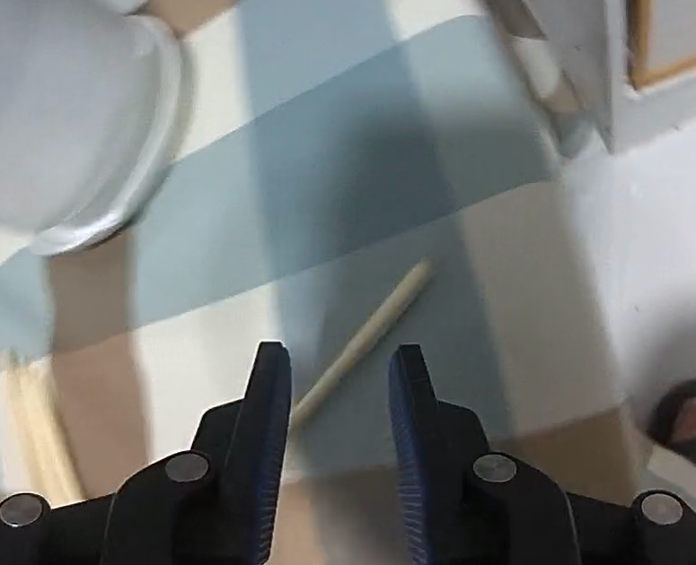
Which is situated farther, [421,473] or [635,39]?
[635,39]

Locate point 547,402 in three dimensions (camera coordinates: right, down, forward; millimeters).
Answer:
(51, 32, 134)

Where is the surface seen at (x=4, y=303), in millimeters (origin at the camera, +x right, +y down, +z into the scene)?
(-188, 17, 263)

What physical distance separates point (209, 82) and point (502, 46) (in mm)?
119

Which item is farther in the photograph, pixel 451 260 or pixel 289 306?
pixel 289 306

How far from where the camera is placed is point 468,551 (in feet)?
0.232

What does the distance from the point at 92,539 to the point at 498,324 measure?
11.1cm

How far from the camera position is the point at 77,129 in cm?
17.0

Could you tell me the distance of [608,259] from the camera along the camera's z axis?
0.512 meters

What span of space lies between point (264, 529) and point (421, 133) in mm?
125

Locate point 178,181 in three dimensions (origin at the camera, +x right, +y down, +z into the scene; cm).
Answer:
(-6.8, -3.9, 21.1)

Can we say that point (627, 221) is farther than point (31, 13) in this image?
Yes

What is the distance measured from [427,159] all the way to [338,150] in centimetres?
3.2

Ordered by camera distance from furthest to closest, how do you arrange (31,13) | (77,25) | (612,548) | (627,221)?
(627,221) → (77,25) → (31,13) → (612,548)

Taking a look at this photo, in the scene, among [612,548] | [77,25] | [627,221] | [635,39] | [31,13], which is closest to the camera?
[612,548]

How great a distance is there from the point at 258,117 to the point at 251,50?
0.109ft

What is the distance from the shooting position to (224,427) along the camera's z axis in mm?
95

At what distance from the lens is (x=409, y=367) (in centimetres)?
11.0

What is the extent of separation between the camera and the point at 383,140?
17.0 cm

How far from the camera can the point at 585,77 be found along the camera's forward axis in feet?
1.500

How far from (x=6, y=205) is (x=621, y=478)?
0.208 metres

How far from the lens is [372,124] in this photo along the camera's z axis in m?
0.173

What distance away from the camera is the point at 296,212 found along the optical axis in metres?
0.181
